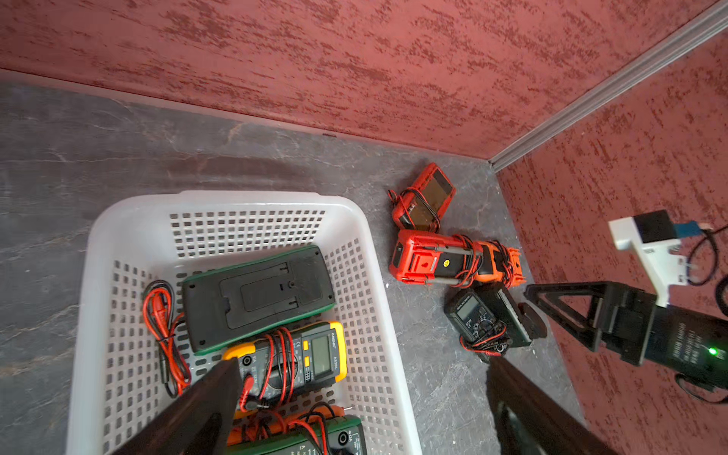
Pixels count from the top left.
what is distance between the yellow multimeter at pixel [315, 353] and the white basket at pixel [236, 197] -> About 19.2 centimetres
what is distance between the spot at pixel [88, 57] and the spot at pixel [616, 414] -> About 111.3 centimetres
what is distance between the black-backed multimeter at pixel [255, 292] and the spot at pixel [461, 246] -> About 33.6 centimetres
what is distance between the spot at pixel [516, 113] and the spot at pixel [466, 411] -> About 59.7 centimetres
